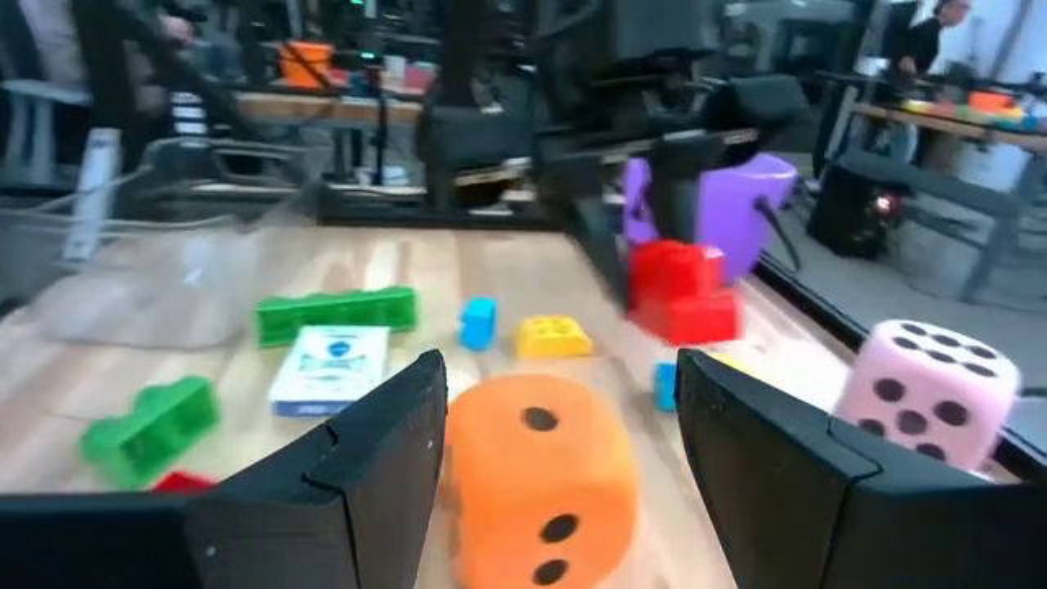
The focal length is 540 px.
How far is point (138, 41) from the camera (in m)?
0.547
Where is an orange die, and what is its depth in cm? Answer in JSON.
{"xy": [540, 460], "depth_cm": 22.4}
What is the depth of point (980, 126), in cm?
267.4
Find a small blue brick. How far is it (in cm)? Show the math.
Pixel: (481, 308)
Edge pixels: (478, 298), (478, 350)
Span in the image = 350 − 298 = 52 px
True span ≈ 4.3 cm
Depth = focal length × true span ÷ span in the image = 540 × 4.3 ÷ 52 = 44.7 cm
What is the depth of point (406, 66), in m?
1.954
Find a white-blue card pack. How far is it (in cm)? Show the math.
Pixel: (332, 370)
Edge pixels: (280, 371), (383, 371)
Span in the image = 383 − 280 = 103 px
True span ≈ 6.9 cm
Depth = focal length × true span ÷ span in the image = 540 × 6.9 ÷ 103 = 36.2 cm
